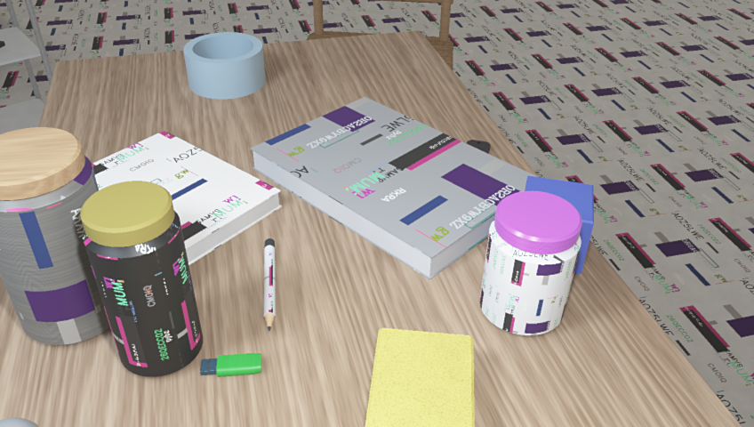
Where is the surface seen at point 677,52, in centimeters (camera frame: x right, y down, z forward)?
(139.6, -74.9, 315.6)

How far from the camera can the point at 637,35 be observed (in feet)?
10.879

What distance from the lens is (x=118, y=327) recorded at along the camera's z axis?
46.3cm

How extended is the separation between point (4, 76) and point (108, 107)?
240.6 cm

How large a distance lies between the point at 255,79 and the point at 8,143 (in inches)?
16.57

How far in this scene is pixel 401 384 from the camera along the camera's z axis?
452mm

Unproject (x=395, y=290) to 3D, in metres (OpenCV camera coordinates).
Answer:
(0.015, 0.065, 0.573)

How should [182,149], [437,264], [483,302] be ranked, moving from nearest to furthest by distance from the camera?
1. [483,302]
2. [437,264]
3. [182,149]

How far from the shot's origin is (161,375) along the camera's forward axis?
0.488 meters

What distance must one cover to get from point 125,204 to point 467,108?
50.1 centimetres

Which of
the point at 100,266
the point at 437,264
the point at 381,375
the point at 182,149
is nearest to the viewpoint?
the point at 100,266

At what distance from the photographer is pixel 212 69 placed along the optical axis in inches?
32.48

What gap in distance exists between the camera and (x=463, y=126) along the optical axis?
31.54 inches

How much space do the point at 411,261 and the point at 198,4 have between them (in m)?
3.318

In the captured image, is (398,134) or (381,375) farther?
(398,134)

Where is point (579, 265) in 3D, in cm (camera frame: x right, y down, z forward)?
(17.4, 4.5, 58.6)

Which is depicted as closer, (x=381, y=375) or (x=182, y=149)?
(x=381, y=375)

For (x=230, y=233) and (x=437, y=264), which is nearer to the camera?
(x=437, y=264)

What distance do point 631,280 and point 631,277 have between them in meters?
0.012

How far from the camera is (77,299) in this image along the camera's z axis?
0.493 m

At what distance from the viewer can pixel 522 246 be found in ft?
1.582

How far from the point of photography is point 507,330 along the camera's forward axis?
1.734 feet

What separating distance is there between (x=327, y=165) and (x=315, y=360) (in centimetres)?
23.3
